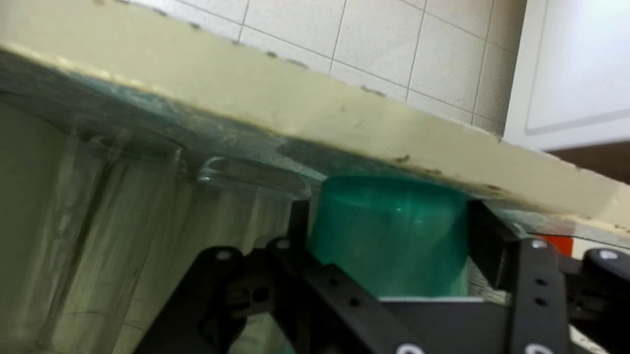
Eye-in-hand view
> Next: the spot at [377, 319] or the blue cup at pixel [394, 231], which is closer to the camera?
The spot at [377, 319].
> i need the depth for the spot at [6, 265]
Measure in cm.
Roughly 17.7 centimetres.
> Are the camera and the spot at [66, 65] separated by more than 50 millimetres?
Yes.
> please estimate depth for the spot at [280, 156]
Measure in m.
Roughly 0.142 metres.
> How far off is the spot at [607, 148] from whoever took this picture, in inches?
Roughly 13.4 inches.
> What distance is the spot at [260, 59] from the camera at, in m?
Roughly 0.102 metres.
